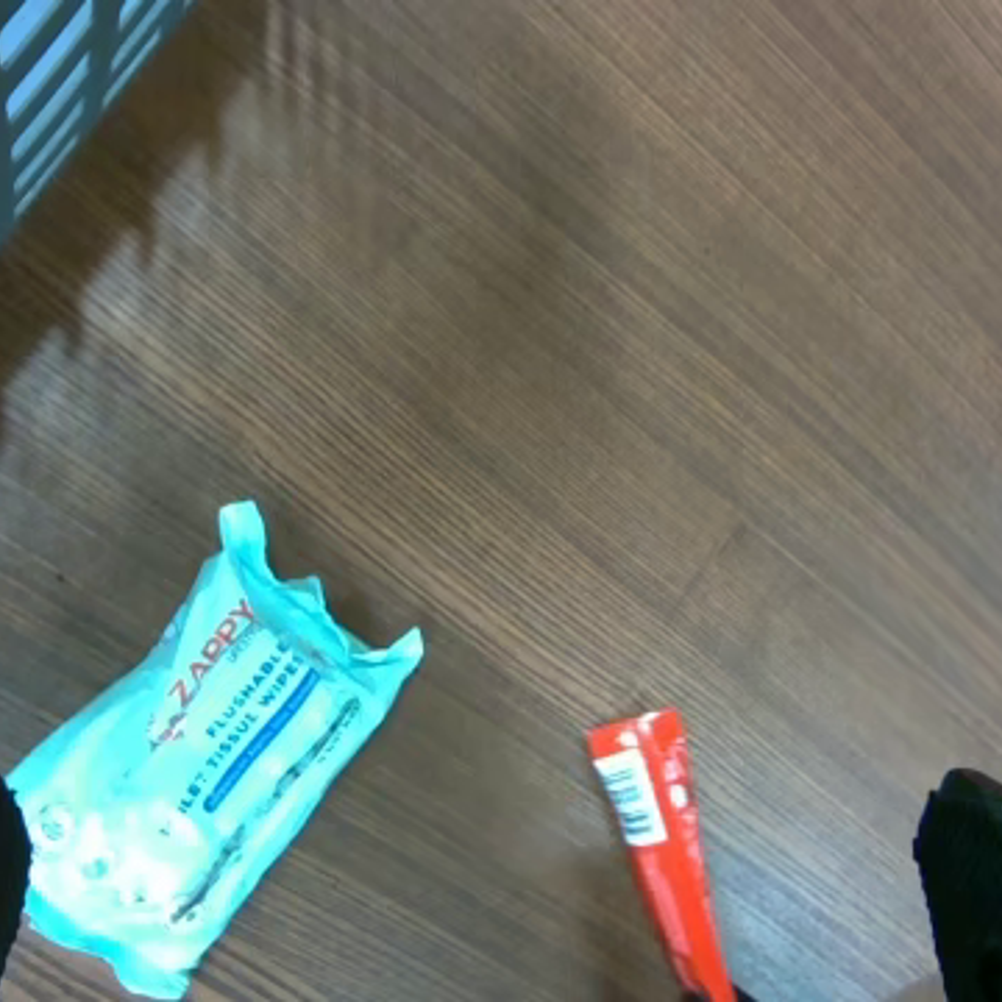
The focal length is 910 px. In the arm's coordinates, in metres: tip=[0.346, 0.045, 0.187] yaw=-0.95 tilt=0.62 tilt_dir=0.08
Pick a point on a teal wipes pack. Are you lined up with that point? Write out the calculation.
Teal wipes pack: at (171, 791)
Spot straight below the gripper: (264, 655)
Error right in the image ≈ -0.024 m
Error up in the image ≈ -0.037 m
Image right, in the arm's axes = (cos(yaw), sin(yaw)) = (cos(-0.95), sin(-0.95)) = (0.582, -0.813)
Image up, in the arm's axes = (-sin(yaw), cos(yaw)) = (0.813, 0.582)
Move = error right · image right + error up · image up = -0.024 · (0.582, -0.813) + (-0.037) · (0.813, 0.582) = (-0.044, -0.002) m
New position = tip + move = (0.346, 0.045) + (-0.044, -0.002) = (0.302, 0.043) m
Length of the move = √((-0.044)² + (-0.002)²) = 0.044 m
Lined up (within 0.02 m)? 0.044 ≥ 0.02, so no
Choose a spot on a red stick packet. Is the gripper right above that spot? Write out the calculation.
Red stick packet: at (638, 747)
Spot straight below the gripper: (264, 655)
Error right in the image ≈ 0.139 m
Error up in the image ≈ -0.040 m
Image right, in the arm's axes = (cos(yaw), sin(yaw)) = (cos(-0.95), sin(-0.95)) = (0.582, -0.813)
Image up, in the arm's axes = (-sin(yaw), cos(yaw)) = (0.813, 0.582)
Move = error right · image right + error up · image up = 0.139 · (0.582, -0.813) + (-0.040) · (0.813, 0.582) = (0.048, -0.136) m
New position = tip + move = (0.346, 0.045) + (0.048, -0.136) = (0.394, -0.091) m
Length of the move = √(0.048² + (-0.136)²) = 0.144 m
Lined up (within 0.02 m)? 0.144 ≥ 0.02, so no
